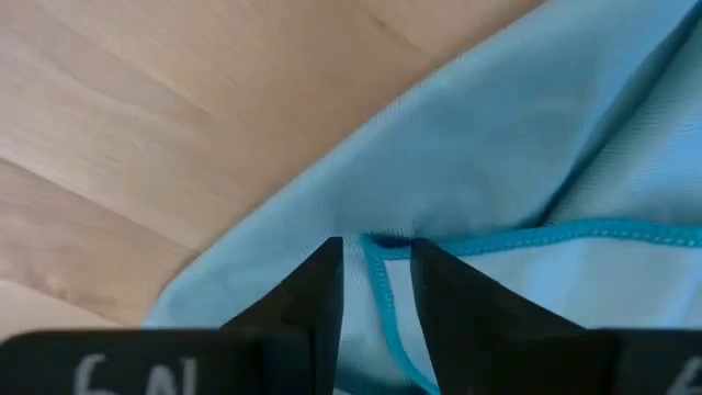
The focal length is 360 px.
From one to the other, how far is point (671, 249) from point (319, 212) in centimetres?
11.8

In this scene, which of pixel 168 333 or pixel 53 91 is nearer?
pixel 168 333

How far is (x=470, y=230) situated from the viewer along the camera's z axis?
118 mm

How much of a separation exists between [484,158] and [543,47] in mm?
33

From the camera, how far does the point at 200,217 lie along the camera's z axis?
121mm

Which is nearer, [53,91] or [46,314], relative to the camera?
[53,91]

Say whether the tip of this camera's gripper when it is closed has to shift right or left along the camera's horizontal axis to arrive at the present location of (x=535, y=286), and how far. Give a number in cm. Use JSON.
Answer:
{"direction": "right", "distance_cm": 5.5}

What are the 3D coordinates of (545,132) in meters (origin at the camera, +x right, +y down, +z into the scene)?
(0.057, -0.019, 0.104)

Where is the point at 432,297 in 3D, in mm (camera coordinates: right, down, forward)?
(20, 24, 87)

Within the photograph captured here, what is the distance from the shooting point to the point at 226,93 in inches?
4.10

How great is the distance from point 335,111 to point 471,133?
4.0 centimetres

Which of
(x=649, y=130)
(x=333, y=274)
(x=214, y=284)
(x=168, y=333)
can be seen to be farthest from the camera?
(x=214, y=284)

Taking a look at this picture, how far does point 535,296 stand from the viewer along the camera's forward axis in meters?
0.128

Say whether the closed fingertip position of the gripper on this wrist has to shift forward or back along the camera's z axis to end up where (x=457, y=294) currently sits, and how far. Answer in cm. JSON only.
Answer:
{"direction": "back", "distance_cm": 3.7}

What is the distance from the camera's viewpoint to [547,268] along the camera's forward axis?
123 millimetres

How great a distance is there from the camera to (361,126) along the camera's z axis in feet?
0.345

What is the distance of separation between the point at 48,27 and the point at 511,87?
126mm

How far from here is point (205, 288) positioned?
5.03 inches

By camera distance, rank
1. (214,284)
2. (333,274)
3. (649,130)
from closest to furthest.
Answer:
(333,274) → (649,130) → (214,284)

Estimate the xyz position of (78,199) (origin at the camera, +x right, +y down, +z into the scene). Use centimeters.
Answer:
(-9.0, 0.0, 11.8)

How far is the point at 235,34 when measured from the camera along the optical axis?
0.097 metres

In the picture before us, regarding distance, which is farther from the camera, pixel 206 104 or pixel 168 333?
pixel 206 104

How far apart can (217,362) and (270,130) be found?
8.2 cm

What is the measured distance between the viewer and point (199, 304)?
0.131 m

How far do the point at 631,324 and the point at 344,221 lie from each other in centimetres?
11.7

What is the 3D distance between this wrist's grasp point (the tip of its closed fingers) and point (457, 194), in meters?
0.031

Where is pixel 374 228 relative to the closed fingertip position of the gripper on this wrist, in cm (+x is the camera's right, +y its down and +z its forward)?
(-0.3, -0.9, 0.8)
